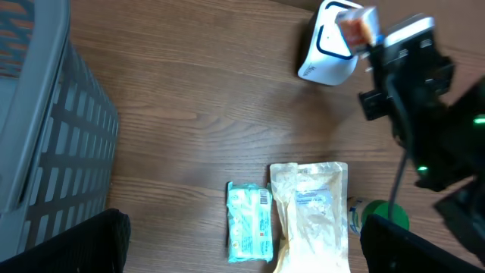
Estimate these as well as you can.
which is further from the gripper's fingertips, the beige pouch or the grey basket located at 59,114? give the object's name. the beige pouch
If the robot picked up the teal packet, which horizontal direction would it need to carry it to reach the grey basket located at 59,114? left
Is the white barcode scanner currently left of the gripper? no
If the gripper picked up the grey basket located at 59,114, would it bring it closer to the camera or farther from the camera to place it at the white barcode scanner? farther
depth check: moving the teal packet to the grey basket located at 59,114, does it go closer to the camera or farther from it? closer
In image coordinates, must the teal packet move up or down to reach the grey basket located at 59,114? up
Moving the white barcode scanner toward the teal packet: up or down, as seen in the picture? down
